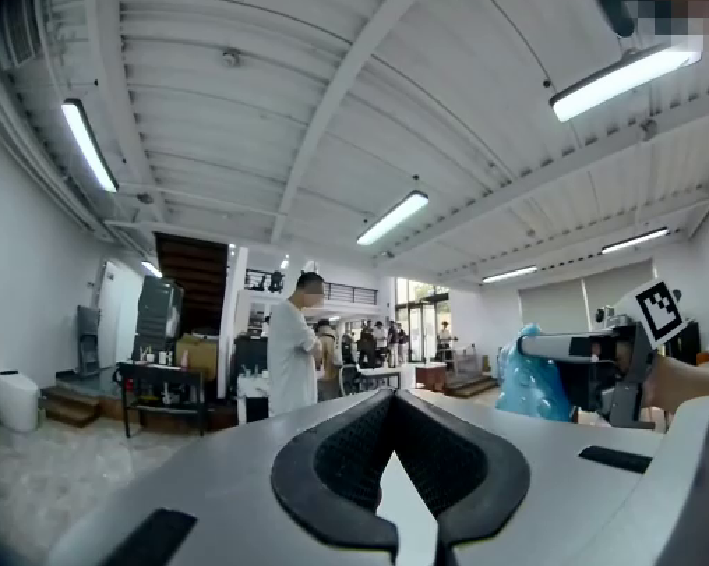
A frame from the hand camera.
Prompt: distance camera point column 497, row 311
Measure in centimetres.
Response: 497

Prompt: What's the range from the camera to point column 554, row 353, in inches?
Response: 6

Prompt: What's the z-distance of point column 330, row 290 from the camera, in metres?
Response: 6.33

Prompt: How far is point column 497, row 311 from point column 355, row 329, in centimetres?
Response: 435

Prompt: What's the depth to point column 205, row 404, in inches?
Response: 92

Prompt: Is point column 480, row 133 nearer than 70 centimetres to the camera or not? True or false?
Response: false

